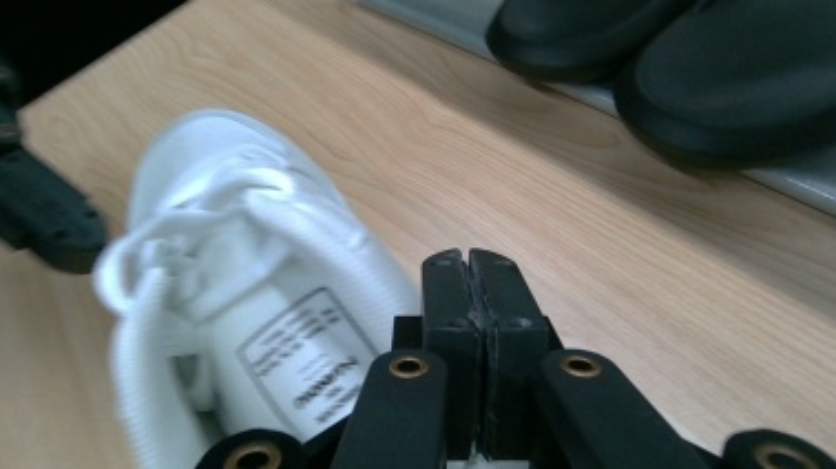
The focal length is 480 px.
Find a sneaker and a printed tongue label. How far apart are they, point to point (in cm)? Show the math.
Sneaker: pixel (255, 290), depth ~ 13.8 cm
Printed tongue label: pixel (308, 355), depth ~ 12.9 cm
Offset in the image plane ~ 2.4 cm
Depth offset = 13.8 - 12.9 = 0.9 cm
Straight-line distance = sqrt(offset in the image plane**2 + depth offset**2) = sqrt(2.4**2 + 0.9**2) = 2.6 cm
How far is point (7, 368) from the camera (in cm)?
25.5
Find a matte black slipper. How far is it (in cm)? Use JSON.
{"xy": [759, 80], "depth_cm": 18.8}
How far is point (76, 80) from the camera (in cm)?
42.1
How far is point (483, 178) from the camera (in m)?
0.243
